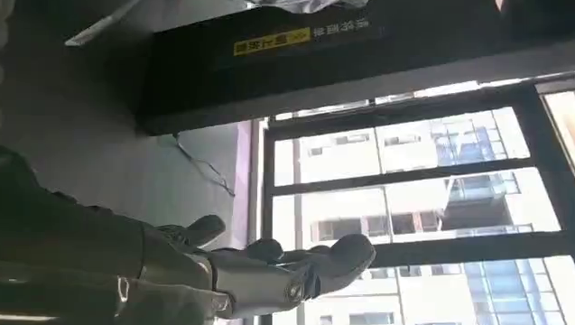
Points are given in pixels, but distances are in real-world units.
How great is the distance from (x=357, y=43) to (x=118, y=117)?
281mm

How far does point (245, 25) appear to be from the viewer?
473mm

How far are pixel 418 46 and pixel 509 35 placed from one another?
0.262ft

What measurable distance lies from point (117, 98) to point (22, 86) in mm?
141

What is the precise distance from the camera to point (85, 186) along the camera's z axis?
0.376m

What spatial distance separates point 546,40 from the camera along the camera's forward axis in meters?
0.354

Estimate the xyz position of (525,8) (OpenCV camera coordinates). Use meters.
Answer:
(0.226, -0.146, 0.372)

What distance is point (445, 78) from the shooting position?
39.2 centimetres

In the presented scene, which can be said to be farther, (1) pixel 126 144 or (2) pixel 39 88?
(1) pixel 126 144

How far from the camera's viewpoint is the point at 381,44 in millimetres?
402

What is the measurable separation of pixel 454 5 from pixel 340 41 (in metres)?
0.119

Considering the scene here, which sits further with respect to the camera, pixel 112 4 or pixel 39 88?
pixel 112 4

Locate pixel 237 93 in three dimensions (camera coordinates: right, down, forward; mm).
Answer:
(-55, -77, 429)

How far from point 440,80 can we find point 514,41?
71mm

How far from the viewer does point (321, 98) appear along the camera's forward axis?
1.365ft

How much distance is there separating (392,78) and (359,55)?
42mm

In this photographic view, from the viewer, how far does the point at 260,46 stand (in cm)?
45.0

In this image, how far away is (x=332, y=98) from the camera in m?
0.416

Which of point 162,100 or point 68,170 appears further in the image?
point 162,100

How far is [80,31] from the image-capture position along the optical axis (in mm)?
379

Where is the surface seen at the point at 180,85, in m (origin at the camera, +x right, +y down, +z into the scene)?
(-0.130, -0.094, 0.465)
